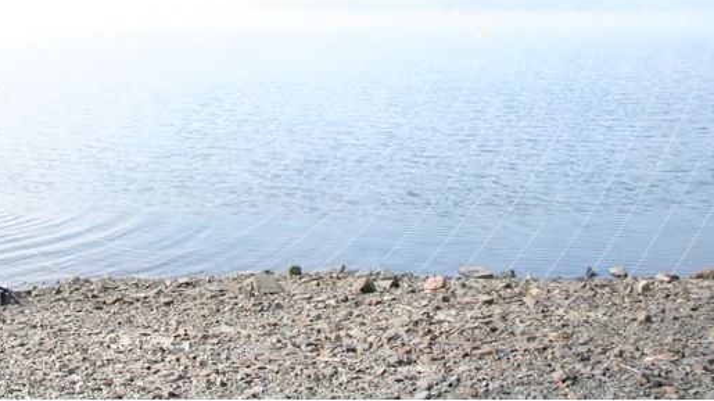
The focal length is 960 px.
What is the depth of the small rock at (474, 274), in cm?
826.6
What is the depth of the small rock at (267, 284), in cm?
764.8
